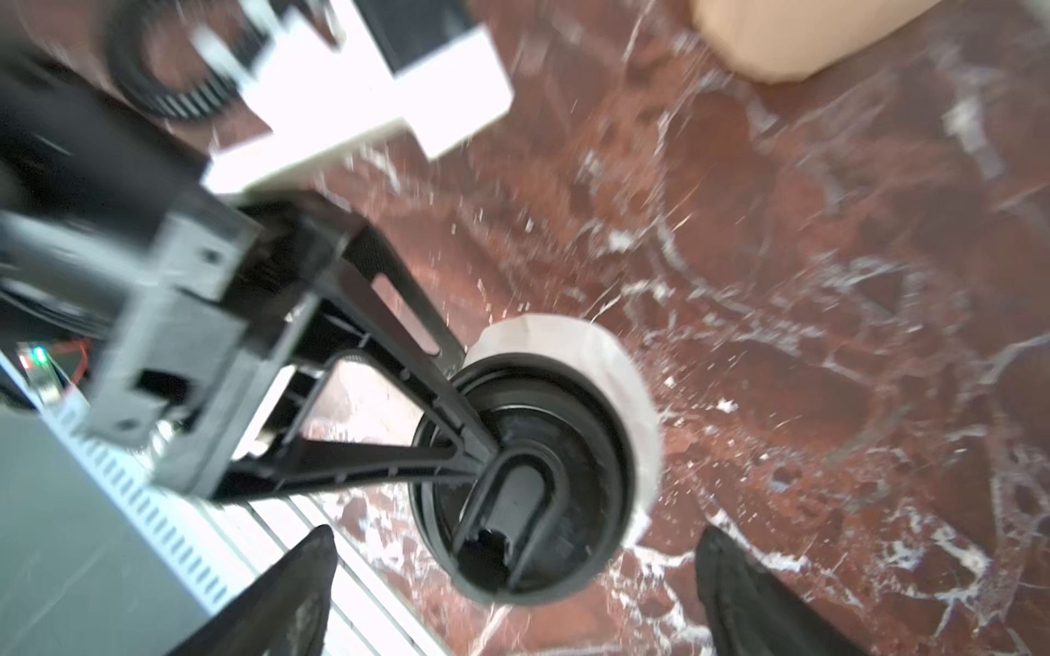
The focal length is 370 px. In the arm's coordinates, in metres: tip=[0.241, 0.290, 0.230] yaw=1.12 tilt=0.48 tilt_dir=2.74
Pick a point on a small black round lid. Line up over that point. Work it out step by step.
Small black round lid: pixel (523, 531)
Where the gripper would land: (518, 487)
Gap right in the picture ≈ 0.002 m
Gap up in the picture ≈ -0.015 m
Picture right, in the arm's axes = (cos(yaw), sin(yaw)) = (cos(1.12), sin(1.12)) = (0.436, 0.900)
Picture up, in the arm's axes = (-sin(yaw), cos(yaw)) = (-0.900, 0.436)
Move = gap right · picture right + gap up · picture up = 0.002 · (0.436, 0.900) + (-0.015) · (-0.900, 0.436) = (0.014, -0.005) m
Goal = tip + move = (0.241, 0.290) + (0.014, -0.005) = (0.255, 0.285) m
Distance to move = √(0.014² + (-0.005)²) = 0.015 m
Already lined up (within 0.02 m)? 0.015 < 0.02, so yes
